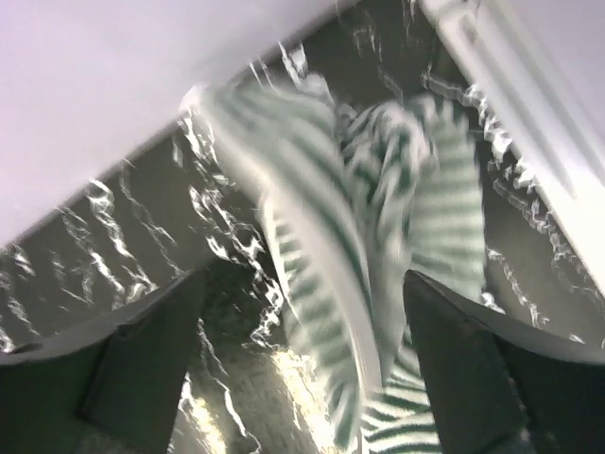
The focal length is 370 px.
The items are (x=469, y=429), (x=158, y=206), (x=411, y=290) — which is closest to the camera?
(x=469, y=429)

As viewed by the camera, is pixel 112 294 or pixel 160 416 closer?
pixel 160 416

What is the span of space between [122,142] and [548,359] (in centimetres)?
39.7

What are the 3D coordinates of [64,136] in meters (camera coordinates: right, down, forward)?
(-0.207, -0.081, 0.314)

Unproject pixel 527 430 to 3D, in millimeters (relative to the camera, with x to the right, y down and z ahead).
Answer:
(41, 37, 69)

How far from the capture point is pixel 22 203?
0.376 m

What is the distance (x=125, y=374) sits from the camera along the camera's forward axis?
86mm

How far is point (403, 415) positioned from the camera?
29.9 centimetres

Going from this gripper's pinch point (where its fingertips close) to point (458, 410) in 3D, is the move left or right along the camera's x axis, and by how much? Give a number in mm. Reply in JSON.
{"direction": "right", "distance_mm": 42}

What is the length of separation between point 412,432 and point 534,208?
210mm

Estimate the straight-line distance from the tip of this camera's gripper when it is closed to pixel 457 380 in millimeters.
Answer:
69

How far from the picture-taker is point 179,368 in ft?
0.405

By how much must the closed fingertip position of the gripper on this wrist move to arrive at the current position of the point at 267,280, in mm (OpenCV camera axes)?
(-36, 28, 210)

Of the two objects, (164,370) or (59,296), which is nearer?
(164,370)

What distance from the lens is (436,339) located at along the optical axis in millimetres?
113

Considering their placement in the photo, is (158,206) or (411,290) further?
(158,206)

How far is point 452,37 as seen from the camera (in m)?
0.316

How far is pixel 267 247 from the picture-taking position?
1.174 feet

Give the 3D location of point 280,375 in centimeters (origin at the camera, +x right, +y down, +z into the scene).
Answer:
(-2.5, 14.0, 35.9)

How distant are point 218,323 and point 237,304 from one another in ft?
0.098

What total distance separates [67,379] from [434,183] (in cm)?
28.5

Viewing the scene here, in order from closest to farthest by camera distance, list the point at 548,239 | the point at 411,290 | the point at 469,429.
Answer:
the point at 469,429, the point at 411,290, the point at 548,239

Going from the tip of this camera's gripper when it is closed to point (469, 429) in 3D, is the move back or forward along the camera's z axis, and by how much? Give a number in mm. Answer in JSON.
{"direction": "back", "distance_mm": 58}

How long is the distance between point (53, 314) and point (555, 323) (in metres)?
0.511

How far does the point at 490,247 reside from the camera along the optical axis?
0.311 meters

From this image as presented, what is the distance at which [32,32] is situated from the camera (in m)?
0.215

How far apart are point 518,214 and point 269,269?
0.734ft
